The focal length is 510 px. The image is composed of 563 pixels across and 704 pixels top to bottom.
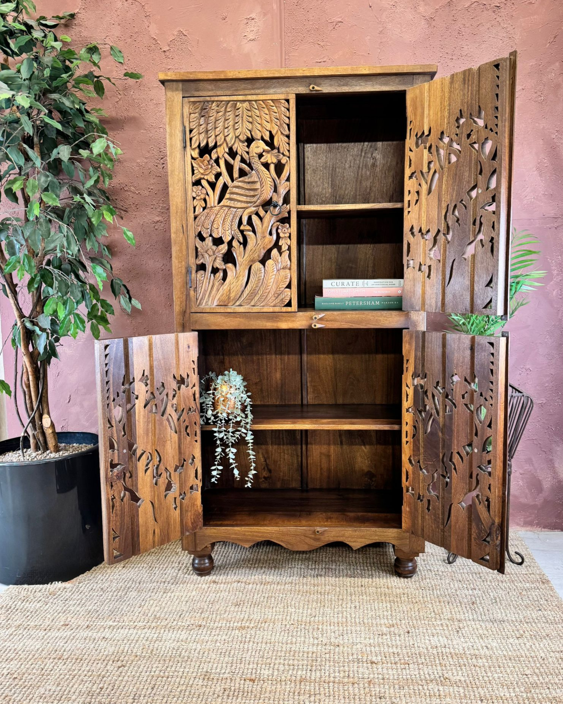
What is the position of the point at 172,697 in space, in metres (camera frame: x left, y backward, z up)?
(0.33, -1.54, -1.04)

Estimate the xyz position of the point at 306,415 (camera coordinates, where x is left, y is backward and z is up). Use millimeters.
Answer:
(-112, -2318, -286)

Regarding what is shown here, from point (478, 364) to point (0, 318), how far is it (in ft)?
7.63

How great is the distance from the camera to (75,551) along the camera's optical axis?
88.4 inches

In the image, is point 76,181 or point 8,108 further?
point 76,181

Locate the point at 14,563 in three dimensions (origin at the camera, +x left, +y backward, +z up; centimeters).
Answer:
(114, -220, -91)

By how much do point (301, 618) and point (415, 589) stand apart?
1.70 ft

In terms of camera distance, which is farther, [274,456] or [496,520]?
[274,456]

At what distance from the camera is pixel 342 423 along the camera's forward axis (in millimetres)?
2191

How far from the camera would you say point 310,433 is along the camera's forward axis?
101 inches

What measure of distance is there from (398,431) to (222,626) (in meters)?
1.20

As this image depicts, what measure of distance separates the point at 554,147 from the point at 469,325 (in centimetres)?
103

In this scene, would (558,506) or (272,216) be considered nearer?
(272,216)

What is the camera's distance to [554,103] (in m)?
2.41

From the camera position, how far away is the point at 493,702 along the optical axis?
151 centimetres

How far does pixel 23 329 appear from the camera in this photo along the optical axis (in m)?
2.21

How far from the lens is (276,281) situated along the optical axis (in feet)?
6.93

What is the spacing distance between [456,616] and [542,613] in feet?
1.08

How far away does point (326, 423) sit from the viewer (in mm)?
2189

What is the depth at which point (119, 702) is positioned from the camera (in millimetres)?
1521

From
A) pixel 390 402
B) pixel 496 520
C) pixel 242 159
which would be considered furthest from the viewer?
pixel 390 402

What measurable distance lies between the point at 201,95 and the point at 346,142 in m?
0.72

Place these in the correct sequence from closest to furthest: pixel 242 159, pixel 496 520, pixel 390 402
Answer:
pixel 496 520
pixel 242 159
pixel 390 402
